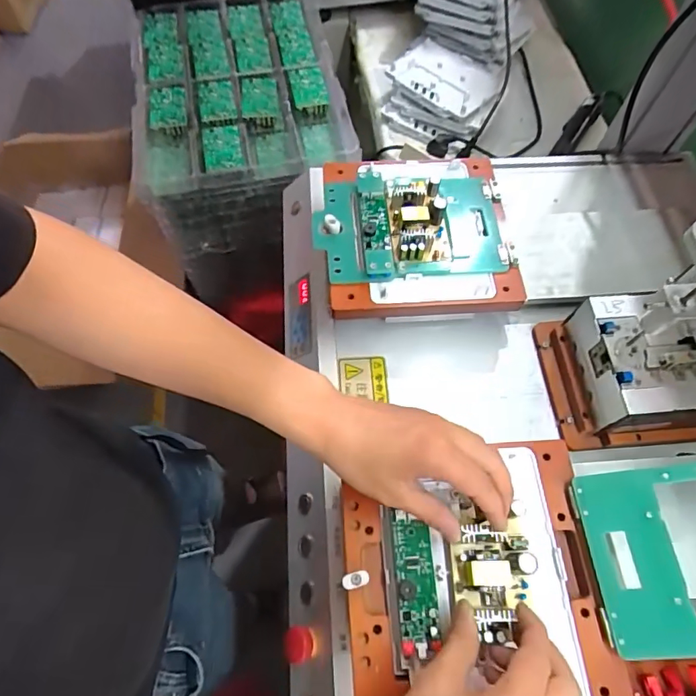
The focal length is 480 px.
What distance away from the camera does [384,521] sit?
392mm

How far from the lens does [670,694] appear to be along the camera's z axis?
381 millimetres

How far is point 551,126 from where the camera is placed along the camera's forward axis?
0.851m

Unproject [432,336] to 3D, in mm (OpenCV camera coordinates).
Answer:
(96, -13, 549)

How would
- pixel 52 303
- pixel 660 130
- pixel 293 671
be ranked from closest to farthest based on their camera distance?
pixel 52 303 → pixel 293 671 → pixel 660 130

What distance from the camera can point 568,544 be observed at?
1.276 feet

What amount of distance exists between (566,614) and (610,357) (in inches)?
8.85

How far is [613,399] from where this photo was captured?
432mm

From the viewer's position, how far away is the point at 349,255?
19.84 inches

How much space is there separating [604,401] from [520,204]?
0.275 meters

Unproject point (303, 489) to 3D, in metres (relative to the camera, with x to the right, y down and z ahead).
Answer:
(-0.045, 0.142, 0.483)

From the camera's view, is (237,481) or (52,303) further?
(237,481)

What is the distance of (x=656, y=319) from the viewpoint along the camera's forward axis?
38.0 centimetres

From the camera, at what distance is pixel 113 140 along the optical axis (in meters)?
1.457

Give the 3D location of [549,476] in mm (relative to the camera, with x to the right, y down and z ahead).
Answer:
(172, 110, 410)

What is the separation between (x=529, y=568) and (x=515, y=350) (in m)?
0.246

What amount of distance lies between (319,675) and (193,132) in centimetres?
79.8

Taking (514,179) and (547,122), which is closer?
(514,179)

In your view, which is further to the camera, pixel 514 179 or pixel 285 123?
pixel 285 123

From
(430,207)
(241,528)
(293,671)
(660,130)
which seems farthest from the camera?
(241,528)

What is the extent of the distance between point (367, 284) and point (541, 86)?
0.658 m

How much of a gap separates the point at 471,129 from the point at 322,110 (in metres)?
0.262

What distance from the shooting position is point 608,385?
0.445 m
